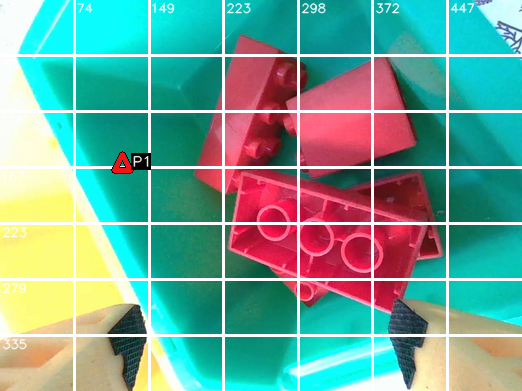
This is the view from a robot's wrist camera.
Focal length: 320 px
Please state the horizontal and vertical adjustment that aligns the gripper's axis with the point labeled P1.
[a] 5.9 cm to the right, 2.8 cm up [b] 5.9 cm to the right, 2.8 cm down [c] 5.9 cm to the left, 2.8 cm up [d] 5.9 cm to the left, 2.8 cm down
c
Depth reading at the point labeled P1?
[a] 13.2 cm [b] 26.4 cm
a
